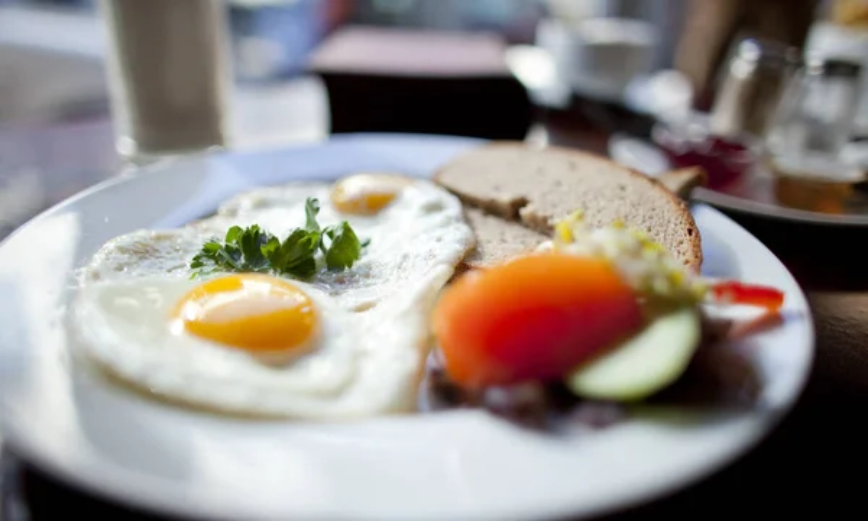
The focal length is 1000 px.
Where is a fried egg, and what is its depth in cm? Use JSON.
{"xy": [277, 313], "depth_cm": 31.0}
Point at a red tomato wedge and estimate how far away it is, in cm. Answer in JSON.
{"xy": [531, 319], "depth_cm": 28.8}
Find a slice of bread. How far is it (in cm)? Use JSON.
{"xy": [556, 191], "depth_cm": 42.1}
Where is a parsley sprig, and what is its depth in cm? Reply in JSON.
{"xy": [281, 251], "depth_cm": 34.5}
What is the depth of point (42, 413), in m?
0.26
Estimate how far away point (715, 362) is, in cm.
28.9
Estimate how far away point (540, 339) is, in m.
0.28
